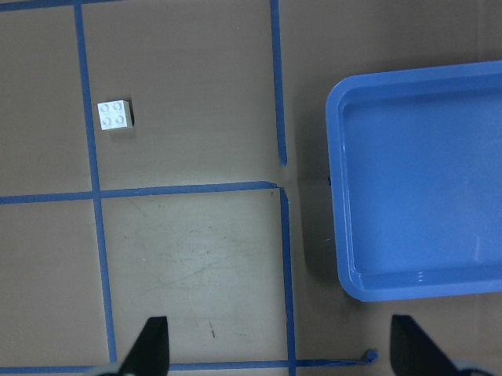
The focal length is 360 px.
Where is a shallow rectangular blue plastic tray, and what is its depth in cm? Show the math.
Location: (416, 135)
Endpoints: (412, 69), (428, 296)
Apparent size = sqrt((428 - 412)**2 + (296 - 69)**2) = 228 px
True size ~ 26.4 cm
Distance = focal length * true size / apparent size = 360 * 26.4 / 228 = 41.7 cm
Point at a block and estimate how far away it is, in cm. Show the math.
Location: (114, 113)
Endpoints: (100, 117), (129, 113)
Apparent size = sqrt((129 - 100)**2 + (117 - 113)**2) = 29 px
True size ~ 3.5 cm
Distance = focal length * true size / apparent size = 360 * 3.5 / 29 = 43.4 cm
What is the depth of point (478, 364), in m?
0.472
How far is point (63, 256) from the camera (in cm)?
48.2
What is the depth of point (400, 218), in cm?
45.4
